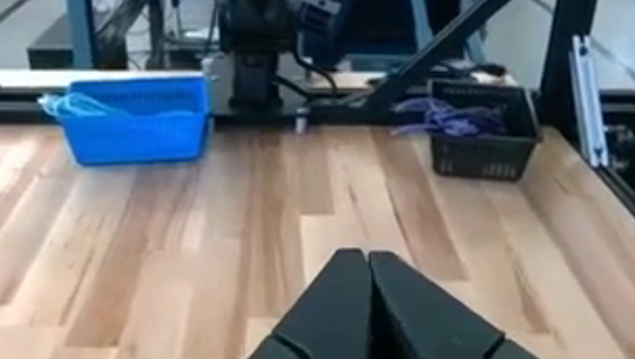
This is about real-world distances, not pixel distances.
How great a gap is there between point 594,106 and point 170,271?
50.5 centimetres

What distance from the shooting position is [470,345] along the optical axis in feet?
0.241

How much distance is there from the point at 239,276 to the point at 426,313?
19.04 inches

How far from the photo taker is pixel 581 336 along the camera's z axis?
1.640 feet

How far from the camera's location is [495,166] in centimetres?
69.7

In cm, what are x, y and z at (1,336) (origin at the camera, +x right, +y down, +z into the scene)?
(-22.8, 11.3, 48.1)

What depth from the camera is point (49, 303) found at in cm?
51.6

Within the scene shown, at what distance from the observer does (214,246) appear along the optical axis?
23.30 inches

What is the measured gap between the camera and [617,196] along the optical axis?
2.257 ft

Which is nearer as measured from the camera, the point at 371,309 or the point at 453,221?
the point at 371,309

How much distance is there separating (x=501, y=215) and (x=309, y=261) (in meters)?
0.198

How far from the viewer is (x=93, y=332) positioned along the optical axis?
489mm

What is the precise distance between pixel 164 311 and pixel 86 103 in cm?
28.1

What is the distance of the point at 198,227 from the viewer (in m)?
0.615

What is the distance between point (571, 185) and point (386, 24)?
131.7cm

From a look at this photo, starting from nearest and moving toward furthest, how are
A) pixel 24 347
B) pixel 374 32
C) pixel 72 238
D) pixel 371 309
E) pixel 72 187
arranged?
pixel 371 309 → pixel 24 347 → pixel 72 238 → pixel 72 187 → pixel 374 32

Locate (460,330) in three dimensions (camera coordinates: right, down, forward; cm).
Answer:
(1.6, 1.7, 7.7)

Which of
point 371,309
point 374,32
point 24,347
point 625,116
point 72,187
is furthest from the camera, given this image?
point 374,32

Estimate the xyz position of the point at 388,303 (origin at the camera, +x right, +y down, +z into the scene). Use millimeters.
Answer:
(9, 16, 86)

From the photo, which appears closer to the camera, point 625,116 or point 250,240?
point 250,240

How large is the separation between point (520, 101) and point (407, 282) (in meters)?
0.715

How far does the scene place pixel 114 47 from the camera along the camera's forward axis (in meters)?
2.064
